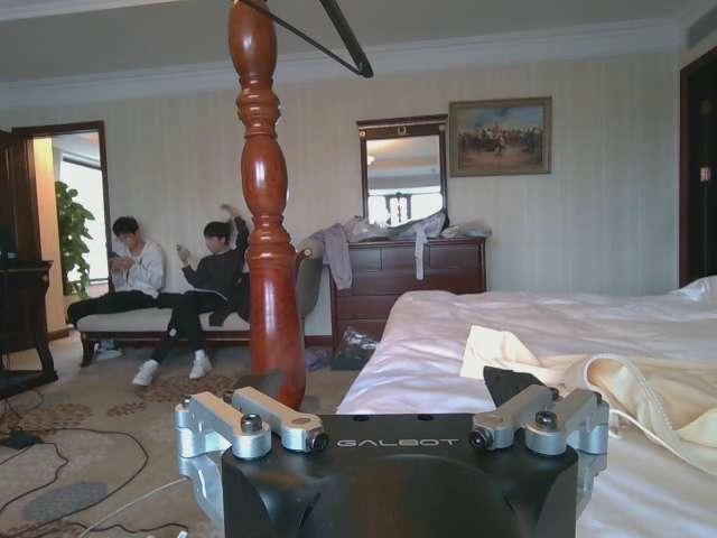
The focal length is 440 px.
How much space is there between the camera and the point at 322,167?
3.80m

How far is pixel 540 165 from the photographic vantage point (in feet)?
11.71

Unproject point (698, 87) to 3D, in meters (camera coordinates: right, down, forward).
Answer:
(2.503, -1.387, 3.256)

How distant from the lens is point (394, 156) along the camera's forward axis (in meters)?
3.68

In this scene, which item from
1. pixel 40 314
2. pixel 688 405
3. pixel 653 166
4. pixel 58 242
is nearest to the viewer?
pixel 688 405

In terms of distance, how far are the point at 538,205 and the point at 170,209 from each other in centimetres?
320.6

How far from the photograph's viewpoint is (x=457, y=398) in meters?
0.55

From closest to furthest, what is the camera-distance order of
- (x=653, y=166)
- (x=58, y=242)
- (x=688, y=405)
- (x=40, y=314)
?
(x=688, y=405), (x=40, y=314), (x=653, y=166), (x=58, y=242)

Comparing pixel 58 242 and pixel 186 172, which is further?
pixel 58 242

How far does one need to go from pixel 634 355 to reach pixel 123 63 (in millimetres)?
4415

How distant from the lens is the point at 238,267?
3641mm

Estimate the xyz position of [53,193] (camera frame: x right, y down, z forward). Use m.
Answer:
(-3.255, -0.857, 4.605)

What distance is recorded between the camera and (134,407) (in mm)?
2411

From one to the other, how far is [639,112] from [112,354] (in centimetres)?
467.6

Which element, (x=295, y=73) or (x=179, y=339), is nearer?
(x=179, y=339)

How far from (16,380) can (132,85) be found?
268.5 cm

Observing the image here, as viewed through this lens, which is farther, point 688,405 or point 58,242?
point 58,242

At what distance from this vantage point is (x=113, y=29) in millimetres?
3230

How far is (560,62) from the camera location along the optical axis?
11.513 feet

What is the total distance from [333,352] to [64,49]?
3.25 metres

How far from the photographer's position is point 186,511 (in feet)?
4.65

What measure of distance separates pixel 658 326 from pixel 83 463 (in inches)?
81.52

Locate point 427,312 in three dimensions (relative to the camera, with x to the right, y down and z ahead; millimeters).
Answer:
(204, 116, 1368)
